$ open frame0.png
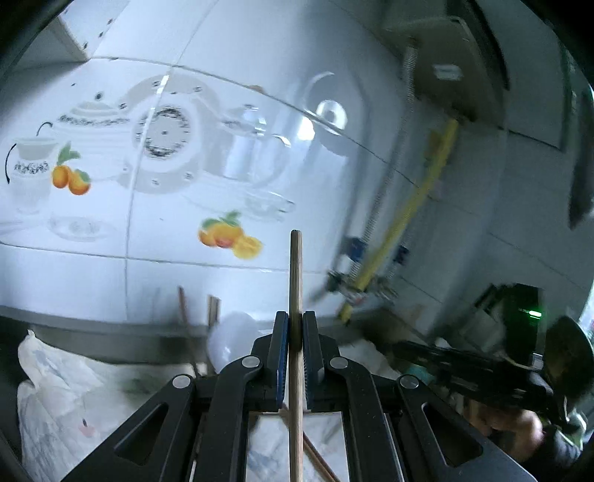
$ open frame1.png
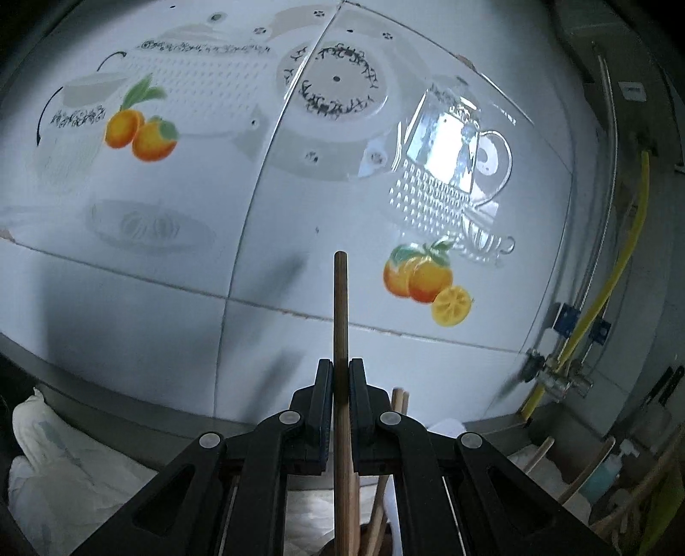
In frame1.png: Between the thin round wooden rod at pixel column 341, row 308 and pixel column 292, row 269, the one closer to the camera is the thin round wooden rod at pixel column 341, row 308.
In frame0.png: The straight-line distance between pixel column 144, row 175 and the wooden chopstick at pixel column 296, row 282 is 24.6 centimetres.
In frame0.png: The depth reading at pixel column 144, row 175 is 23.2 centimetres.
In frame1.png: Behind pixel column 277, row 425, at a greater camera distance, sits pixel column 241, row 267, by 8.5 centimetres.
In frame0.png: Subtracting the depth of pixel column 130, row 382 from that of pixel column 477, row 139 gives 17.9 centimetres.
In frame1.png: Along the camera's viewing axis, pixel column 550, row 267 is 25.6 centimetres out.
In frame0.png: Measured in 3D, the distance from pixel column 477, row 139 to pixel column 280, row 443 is 86.3 centimetres.
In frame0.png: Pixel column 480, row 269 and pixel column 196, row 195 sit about 82.3 centimetres from each other.
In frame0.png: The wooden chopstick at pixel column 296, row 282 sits 13.5 centimetres from the camera.
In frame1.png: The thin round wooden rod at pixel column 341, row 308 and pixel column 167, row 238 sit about 11.8 centimetres from each other.
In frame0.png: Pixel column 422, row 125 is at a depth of 47.0 centimetres.
